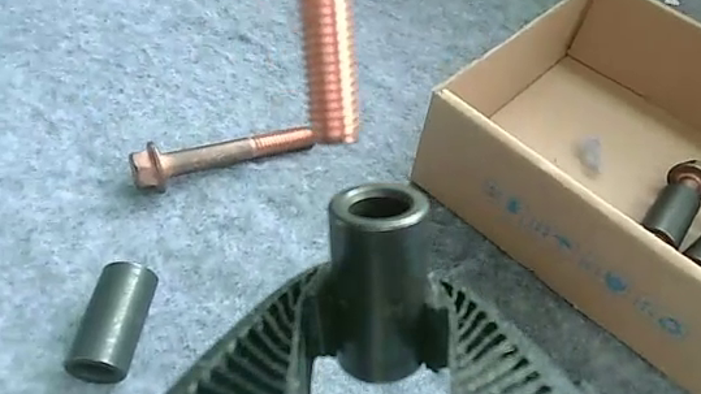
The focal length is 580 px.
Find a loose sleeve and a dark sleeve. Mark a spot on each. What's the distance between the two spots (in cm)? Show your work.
Loose sleeve: at (111, 320), depth ≈ 18.0 cm
Dark sleeve: at (377, 264), depth ≈ 10.0 cm
Difference in the image plane ≈ 9.1 cm
Depth difference = 18.0 − 10.0 = 8.0 cm
Distance = √(difference in the image plane² + depth difference²) = √(9.1² + 8.0²) = 12.1 cm
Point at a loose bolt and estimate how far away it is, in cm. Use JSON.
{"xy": [217, 157], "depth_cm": 23.7}
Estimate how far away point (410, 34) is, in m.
0.33
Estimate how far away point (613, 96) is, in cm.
32.0
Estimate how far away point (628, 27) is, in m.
0.31
